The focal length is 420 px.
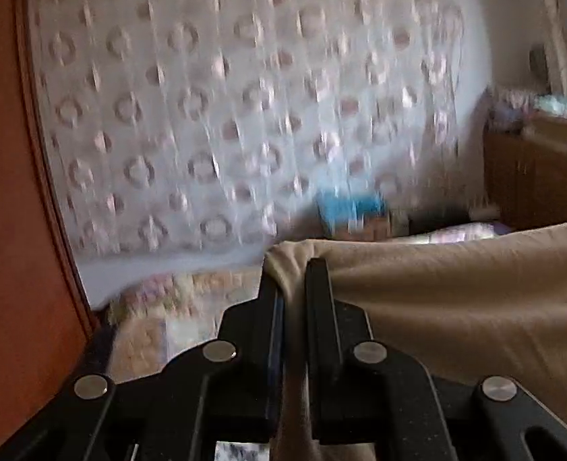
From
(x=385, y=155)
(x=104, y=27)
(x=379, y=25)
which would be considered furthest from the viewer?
(x=385, y=155)

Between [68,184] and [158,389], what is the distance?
2.115m

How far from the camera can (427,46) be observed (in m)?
1.935

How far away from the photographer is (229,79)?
186.5cm

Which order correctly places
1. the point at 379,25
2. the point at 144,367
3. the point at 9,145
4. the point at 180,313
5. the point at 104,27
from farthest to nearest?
the point at 379,25 → the point at 104,27 → the point at 180,313 → the point at 144,367 → the point at 9,145

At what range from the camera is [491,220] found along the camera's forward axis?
7.070 feet

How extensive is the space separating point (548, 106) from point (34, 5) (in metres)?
2.586

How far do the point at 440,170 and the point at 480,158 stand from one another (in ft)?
0.918

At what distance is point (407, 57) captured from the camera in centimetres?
194.3

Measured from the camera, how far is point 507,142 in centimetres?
197.0

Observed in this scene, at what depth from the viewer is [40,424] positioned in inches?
2.28

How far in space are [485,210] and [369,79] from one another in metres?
1.009

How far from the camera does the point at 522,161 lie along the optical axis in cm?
187.5

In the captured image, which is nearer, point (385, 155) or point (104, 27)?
point (104, 27)

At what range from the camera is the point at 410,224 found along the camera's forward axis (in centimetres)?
212.9

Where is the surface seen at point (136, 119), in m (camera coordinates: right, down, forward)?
(-0.703, -0.511, 1.849)

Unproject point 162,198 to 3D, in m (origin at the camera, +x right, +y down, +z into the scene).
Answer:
(-0.596, -0.146, 1.994)

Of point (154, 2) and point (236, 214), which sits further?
point (236, 214)

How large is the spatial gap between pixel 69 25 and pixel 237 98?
0.929m

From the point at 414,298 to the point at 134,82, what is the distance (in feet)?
6.389

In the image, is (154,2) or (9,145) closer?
(9,145)

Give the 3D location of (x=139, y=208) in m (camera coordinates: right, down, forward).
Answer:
(-0.712, -0.093, 1.994)

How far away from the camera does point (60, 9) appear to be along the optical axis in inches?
63.35
